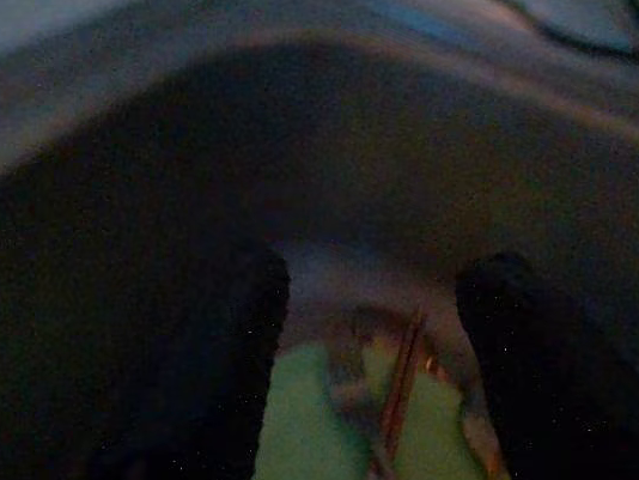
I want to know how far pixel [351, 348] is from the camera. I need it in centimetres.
Depth: 30.2 cm.

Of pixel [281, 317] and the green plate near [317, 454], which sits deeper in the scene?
The green plate near [317, 454].

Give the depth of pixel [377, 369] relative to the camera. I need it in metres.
Somewhere near 0.296 m.

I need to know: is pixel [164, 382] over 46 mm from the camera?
yes

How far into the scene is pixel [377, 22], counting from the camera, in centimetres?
Somewhere near 25.9 cm.

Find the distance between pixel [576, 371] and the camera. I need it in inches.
Roughly 2.5 in.

